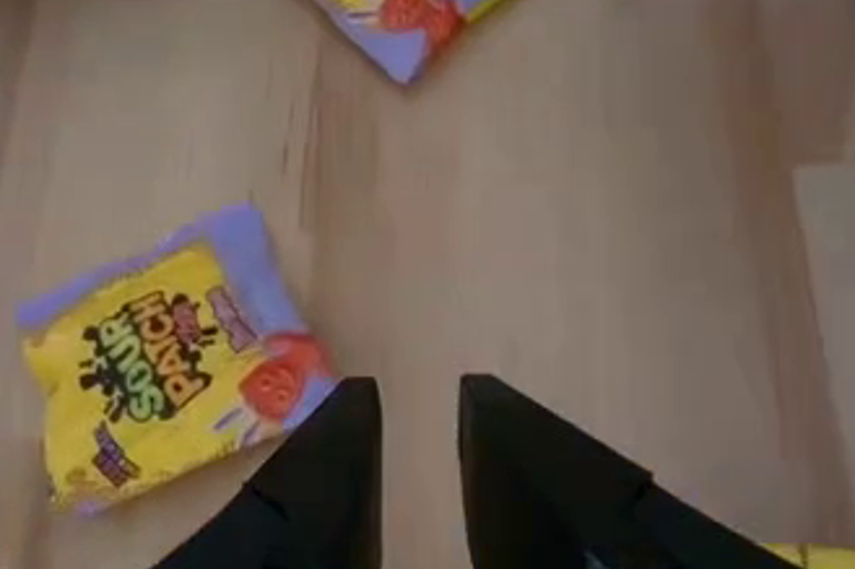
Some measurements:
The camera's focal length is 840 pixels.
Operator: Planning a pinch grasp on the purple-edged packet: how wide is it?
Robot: 3.0 inches
